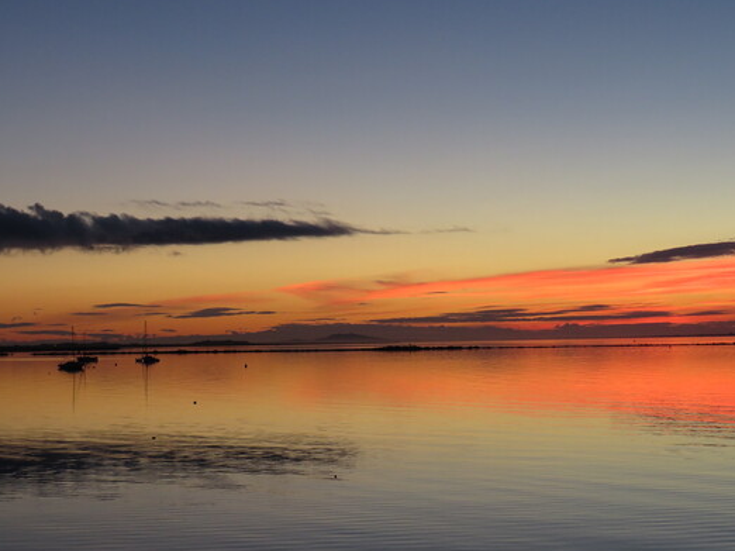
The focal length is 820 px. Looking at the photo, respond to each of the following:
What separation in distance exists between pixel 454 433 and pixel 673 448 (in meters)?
12.6

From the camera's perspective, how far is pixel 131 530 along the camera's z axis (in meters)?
24.0

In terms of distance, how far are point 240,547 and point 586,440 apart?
84.3ft

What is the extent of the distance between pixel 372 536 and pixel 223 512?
5.87 meters

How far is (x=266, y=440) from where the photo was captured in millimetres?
45972

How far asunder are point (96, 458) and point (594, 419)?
30995mm

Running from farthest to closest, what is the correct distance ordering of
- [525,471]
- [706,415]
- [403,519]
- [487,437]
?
[706,415]
[487,437]
[525,471]
[403,519]

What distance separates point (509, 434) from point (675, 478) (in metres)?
14.9

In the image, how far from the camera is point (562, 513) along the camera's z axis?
1004 inches

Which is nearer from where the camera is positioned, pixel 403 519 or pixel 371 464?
pixel 403 519

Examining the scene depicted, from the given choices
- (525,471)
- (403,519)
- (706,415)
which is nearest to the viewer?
(403,519)

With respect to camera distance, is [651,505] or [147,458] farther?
[147,458]

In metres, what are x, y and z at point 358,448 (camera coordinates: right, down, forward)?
(-0.47, 8.87, 41.76)

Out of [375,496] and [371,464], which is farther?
[371,464]

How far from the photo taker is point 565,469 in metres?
33.8

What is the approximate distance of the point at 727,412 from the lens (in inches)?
2242

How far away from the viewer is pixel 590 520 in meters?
24.5

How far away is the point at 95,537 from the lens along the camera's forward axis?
23.2 meters

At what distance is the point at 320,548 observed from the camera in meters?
21.6

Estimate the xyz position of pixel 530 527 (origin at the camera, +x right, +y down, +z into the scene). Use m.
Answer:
(4.77, 7.40, 23.83)

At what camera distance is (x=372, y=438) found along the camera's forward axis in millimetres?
45746

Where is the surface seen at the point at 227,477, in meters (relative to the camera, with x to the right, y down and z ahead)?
(-5.74, 8.25, 33.46)

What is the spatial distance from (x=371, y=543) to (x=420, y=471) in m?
12.3
